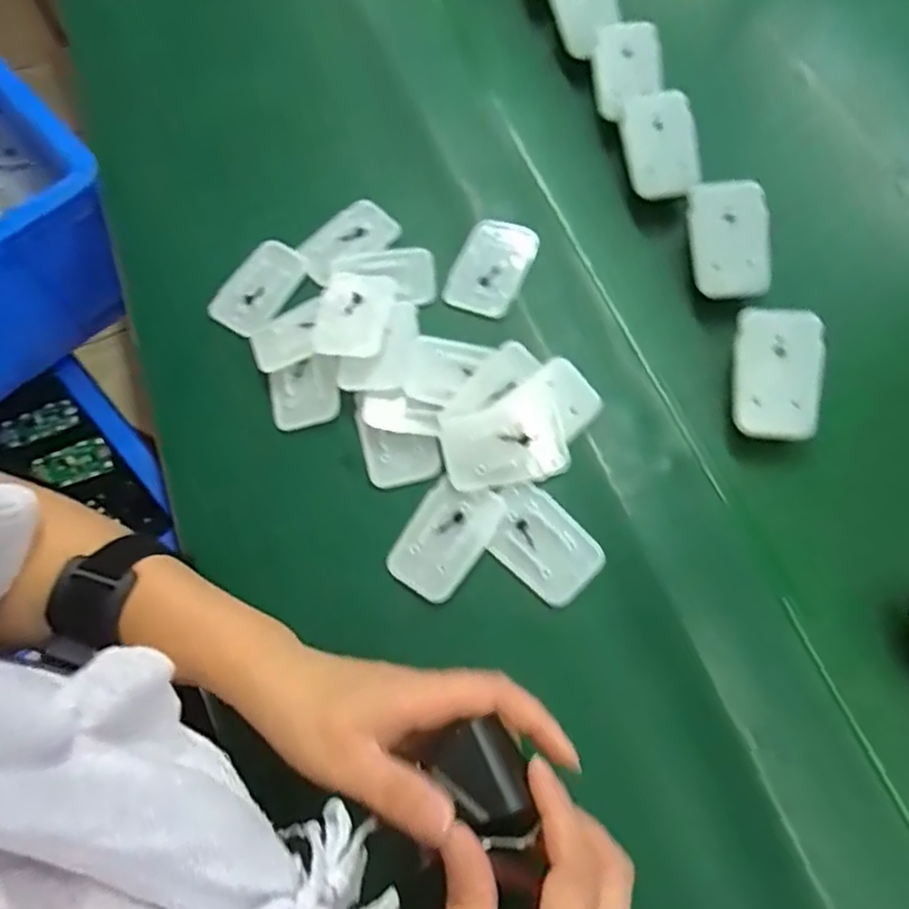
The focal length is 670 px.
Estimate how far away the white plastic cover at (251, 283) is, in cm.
46.4
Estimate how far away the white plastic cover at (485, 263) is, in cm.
44.9
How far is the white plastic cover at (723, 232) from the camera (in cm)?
41.2
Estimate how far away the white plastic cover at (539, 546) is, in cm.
37.5
